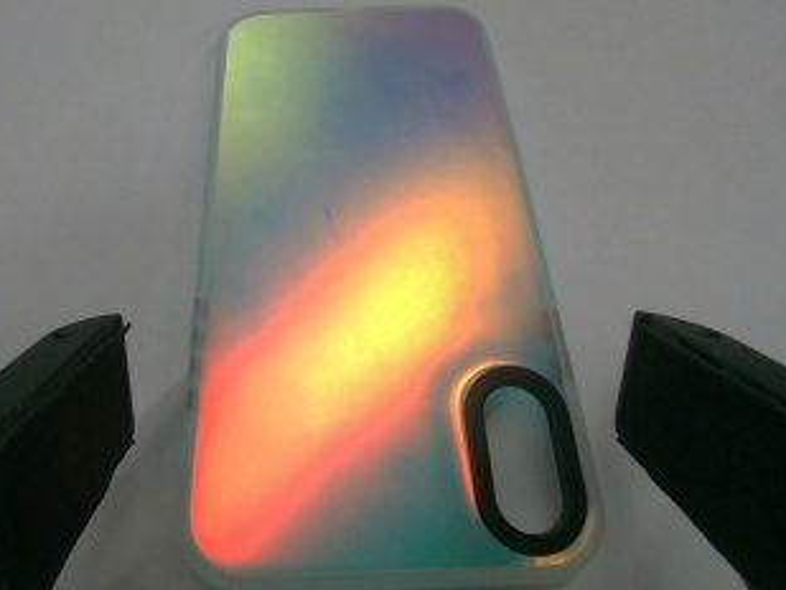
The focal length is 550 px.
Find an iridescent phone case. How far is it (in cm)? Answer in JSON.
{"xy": [377, 319], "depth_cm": 12.2}
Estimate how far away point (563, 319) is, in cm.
12.6
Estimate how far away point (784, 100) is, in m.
0.158
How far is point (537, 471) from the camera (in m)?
0.111
